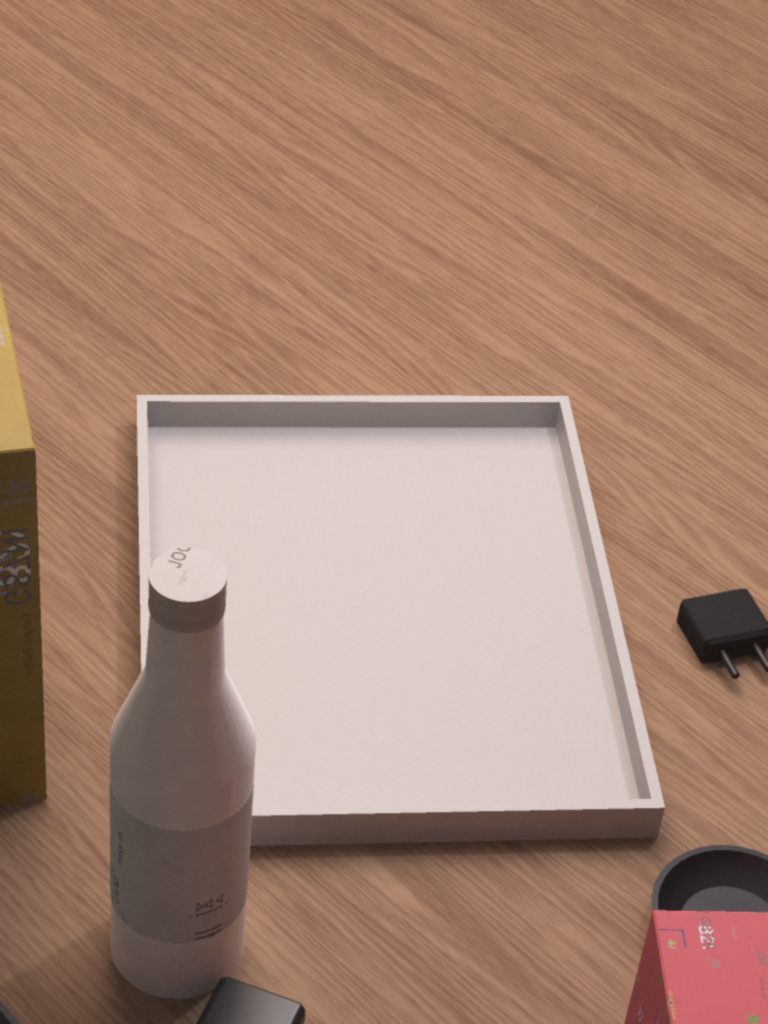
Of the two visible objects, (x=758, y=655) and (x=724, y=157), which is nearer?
(x=758, y=655)

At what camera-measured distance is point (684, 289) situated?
4.681 feet

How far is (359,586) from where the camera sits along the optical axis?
120.1cm

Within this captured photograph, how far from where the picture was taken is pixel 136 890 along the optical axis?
0.960 meters

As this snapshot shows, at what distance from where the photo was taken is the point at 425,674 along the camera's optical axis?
1157mm

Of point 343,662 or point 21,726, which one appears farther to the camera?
point 343,662

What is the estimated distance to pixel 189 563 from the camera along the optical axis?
2.871ft

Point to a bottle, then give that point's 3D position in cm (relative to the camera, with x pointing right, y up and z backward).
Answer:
(181, 792), at (-8.1, -11.2, -91.1)

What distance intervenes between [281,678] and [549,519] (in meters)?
0.194

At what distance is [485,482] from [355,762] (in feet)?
0.735

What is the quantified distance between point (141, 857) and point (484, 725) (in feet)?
0.807

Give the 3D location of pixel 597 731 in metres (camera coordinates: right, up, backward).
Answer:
(0.107, -0.110, -1.138)

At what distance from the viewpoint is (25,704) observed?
3.389 feet

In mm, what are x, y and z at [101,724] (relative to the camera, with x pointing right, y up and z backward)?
(-139, -105, -1119)

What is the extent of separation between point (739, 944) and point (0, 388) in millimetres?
386

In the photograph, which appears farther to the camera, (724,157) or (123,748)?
(724,157)

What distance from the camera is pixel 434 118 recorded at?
1551 millimetres

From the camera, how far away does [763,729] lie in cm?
115.2
